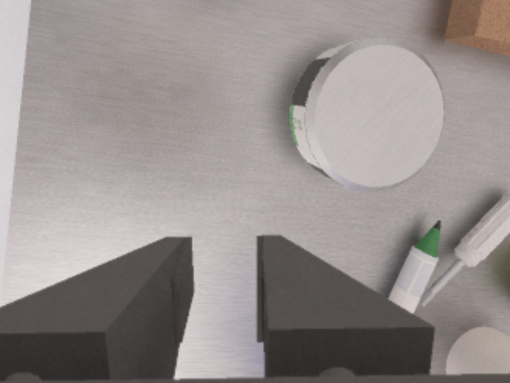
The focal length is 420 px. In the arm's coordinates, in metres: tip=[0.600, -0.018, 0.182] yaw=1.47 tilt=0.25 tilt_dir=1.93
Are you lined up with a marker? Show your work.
Marker: pixel (417, 270)
Spot straight below the gripper: (188, 165)
Gap right in the image ≈ 0.142 m
Gap up in the image ≈ -0.074 m
Image right, in the arm's axes = (cos(yaw), sin(yaw)) = (cos(1.47), sin(1.47)) = (0.101, 0.995)
Image up, in the arm's axes = (-sin(yaw), cos(yaw)) = (-0.995, 0.101)
Move = gap right · image right + gap up · image up = 0.142 · (0.101, 0.995) + (-0.074) · (-0.995, 0.101) = (0.088, 0.134) m
New position = tip + move = (0.600, -0.018) + (0.088, 0.134) = (0.688, 0.116) m
Distance to move = √(0.088² + 0.134²) = 0.160 m
Lined up (within 0.02 m)? 0.160 ≥ 0.02, so no
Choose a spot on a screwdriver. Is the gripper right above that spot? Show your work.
Screwdriver: pixel (482, 239)
Spot straight below the gripper: (188, 165)
Gap right in the image ≈ 0.191 m
Gap up in the image ≈ -0.059 m
Image right, in the arm's axes = (cos(yaw), sin(yaw)) = (cos(1.47), sin(1.47)) = (0.101, 0.995)
Image up, in the arm's axes = (-sin(yaw), cos(yaw)) = (-0.995, 0.101)
Move = gap right · image right + gap up · image up = 0.191 · (0.101, 0.995) + (-0.059) · (-0.995, 0.101) = (0.078, 0.184) m
New position = tip + move = (0.600, -0.018) + (0.078, 0.184) = (0.678, 0.166) m
Distance to move = √(0.078² + 0.184²) = 0.200 m
Lined up (within 0.02 m)? 0.200 ≥ 0.02, so no
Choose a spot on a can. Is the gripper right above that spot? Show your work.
Can: pixel (368, 113)
Spot straight below the gripper: (188, 165)
Gap right in the image ≈ 0.094 m
Gap up in the image ≈ 0.029 m
Image right, in the arm's axes = (cos(yaw), sin(yaw)) = (cos(1.47), sin(1.47)) = (0.101, 0.995)
Image up, in the arm's axes = (-sin(yaw), cos(yaw)) = (-0.995, 0.101)
Move = gap right · image right + gap up · image up = 0.094 · (0.101, 0.995) + 0.029 · (-0.995, 0.101) = (-0.019, 0.096) m
New position = tip + move = (0.600, -0.018) + (-0.019, 0.096) = (0.581, 0.078) m
Distance to move = √((-0.019)² + 0.096²) = 0.098 m
Lined up (within 0.02 m)? 0.098 ≥ 0.02, so no
